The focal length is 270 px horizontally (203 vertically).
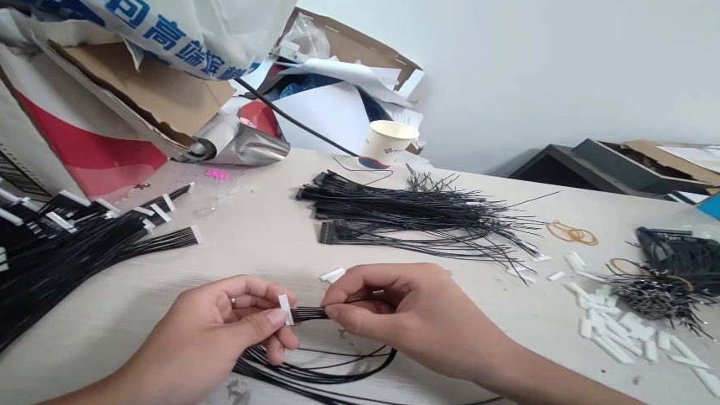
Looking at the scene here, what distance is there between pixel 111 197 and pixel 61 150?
3.45 inches

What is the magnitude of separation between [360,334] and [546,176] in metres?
1.29

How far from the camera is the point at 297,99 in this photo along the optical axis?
0.62 m

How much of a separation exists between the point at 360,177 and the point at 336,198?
0.10 m

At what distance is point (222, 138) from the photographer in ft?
1.20

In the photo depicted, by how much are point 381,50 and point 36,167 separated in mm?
982

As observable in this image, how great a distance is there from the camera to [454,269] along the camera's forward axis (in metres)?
0.33

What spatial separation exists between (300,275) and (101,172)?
238 millimetres

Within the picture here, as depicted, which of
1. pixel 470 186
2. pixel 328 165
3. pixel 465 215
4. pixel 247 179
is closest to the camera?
pixel 247 179

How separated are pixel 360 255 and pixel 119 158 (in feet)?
0.95

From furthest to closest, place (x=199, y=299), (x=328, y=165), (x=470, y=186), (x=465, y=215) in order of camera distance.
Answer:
(x=470, y=186)
(x=328, y=165)
(x=465, y=215)
(x=199, y=299)

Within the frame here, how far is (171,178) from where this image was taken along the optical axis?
0.31m

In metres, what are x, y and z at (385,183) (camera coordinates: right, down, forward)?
(0.034, -0.036, 0.461)

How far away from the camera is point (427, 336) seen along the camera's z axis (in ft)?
0.49

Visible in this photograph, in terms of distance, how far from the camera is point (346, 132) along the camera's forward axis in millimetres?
677

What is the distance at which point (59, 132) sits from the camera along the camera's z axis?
6.43 inches

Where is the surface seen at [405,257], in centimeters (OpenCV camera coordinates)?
(4.8, 8.4, 32.4)

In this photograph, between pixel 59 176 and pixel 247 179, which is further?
pixel 247 179

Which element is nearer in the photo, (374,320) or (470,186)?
(374,320)

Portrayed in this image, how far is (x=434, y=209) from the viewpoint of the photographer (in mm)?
405

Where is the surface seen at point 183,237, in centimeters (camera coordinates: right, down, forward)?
(-16.8, 4.3, 22.4)

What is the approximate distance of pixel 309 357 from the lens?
0.19 meters
